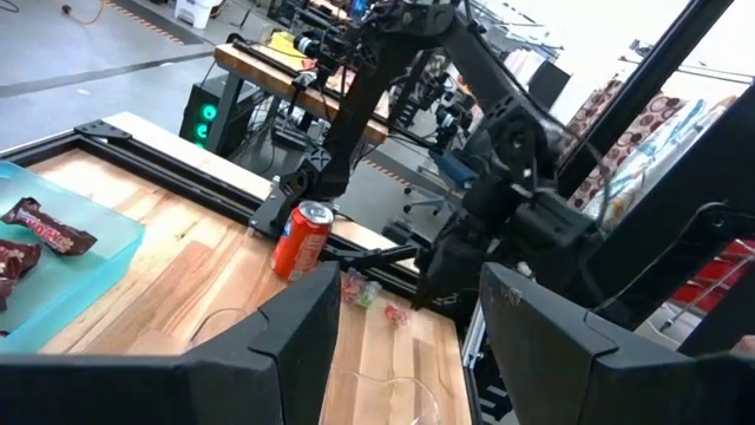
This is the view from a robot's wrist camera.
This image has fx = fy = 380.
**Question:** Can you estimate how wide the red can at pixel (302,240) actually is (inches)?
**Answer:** 2.5 inches

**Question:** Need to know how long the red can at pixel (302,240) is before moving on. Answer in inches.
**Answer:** 5.1 inches

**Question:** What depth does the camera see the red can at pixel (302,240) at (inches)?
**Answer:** 22.5 inches

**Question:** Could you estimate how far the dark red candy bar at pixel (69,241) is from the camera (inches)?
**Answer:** 17.6 inches

